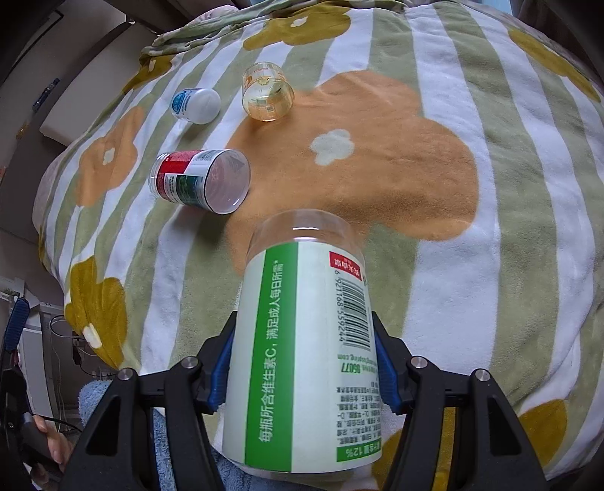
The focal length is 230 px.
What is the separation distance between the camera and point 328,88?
238mm

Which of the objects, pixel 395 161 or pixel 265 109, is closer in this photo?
pixel 395 161

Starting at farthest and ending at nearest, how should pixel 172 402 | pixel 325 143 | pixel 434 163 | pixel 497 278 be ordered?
pixel 325 143
pixel 434 163
pixel 497 278
pixel 172 402

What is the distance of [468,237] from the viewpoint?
0.144m

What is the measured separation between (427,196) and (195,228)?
0.753 ft

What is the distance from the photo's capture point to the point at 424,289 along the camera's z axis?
0.488 ft

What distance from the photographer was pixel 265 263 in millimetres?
94

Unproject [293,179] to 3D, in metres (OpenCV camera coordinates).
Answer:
(-0.008, -0.074, 0.213)

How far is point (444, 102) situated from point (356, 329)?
0.846 ft

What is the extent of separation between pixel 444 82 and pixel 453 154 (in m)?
0.130

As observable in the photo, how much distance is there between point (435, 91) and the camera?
0.183 meters

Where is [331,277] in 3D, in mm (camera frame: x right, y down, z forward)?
(11, 7, 88)

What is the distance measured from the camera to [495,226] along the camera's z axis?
0.448 feet

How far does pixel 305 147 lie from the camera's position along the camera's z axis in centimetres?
22.1

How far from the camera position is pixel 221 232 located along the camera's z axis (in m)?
0.222

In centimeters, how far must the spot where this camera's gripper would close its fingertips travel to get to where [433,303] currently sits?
9.3

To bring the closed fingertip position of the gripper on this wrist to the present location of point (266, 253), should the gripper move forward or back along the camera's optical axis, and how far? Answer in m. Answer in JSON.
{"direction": "back", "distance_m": 0.032}

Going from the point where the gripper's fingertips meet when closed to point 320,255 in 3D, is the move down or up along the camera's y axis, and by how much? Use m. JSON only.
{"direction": "up", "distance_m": 0.037}

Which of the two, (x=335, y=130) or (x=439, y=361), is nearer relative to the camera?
(x=439, y=361)

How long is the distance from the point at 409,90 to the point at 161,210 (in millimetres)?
352

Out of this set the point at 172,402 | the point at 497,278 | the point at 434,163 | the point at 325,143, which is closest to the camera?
the point at 172,402

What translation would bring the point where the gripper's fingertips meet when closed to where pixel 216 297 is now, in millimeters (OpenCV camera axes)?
(-81, 1, 77)

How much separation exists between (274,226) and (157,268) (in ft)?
0.704

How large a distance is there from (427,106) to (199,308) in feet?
1.037

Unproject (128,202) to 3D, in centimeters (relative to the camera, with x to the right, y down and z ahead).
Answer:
(-30.9, -9.8, 32.0)

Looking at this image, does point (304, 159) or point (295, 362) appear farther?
point (304, 159)

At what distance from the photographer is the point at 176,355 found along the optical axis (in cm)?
20.7
